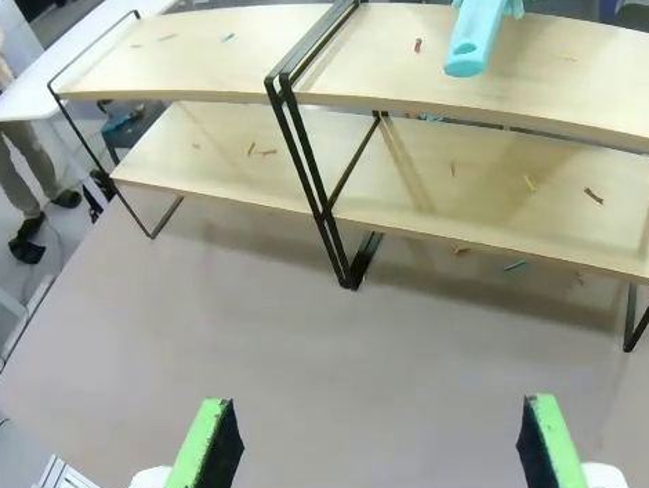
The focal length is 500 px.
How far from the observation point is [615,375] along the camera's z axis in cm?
54.5

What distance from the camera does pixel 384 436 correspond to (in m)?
0.583

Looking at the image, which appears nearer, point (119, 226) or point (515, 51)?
point (515, 51)

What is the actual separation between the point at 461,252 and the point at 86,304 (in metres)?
0.669

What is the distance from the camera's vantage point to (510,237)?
20.49 inches

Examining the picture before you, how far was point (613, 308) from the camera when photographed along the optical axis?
598 mm

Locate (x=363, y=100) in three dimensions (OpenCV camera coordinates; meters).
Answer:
(0.034, -0.131, 0.441)

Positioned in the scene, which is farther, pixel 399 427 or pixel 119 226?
pixel 119 226

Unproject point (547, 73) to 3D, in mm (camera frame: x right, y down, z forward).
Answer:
(199, -158, 405)

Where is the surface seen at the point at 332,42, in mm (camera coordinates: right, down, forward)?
(5, -218, 512)

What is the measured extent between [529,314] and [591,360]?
107 mm

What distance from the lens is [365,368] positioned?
646 mm

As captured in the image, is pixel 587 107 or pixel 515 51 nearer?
pixel 587 107

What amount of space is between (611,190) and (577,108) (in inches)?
8.30

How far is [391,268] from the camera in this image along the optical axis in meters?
0.732

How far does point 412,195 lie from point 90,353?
0.594m

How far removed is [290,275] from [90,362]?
1.238 feet

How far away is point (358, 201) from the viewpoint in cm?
61.2

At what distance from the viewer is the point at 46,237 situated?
2.327 meters

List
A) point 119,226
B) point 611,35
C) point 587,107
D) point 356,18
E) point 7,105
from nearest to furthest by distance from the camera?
1. point 587,107
2. point 611,35
3. point 356,18
4. point 119,226
5. point 7,105

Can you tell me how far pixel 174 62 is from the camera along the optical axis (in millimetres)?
587

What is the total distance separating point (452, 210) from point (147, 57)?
0.453 m

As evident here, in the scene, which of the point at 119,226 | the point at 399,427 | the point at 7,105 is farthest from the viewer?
the point at 7,105
